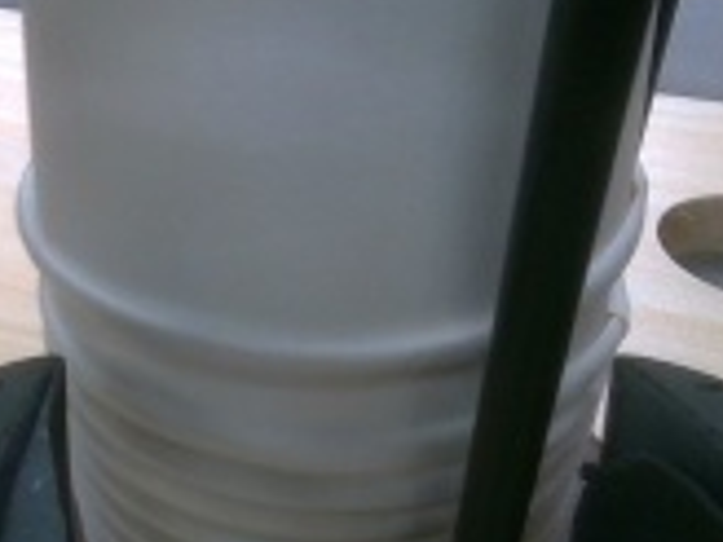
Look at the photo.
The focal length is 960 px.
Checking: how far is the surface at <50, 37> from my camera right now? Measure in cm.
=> 8.0 centimeters
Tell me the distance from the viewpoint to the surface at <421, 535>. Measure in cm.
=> 10.9 centimeters
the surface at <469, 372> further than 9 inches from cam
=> no
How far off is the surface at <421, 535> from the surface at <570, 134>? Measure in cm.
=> 5.6 centimeters
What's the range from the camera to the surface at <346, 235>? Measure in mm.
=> 89 millimeters
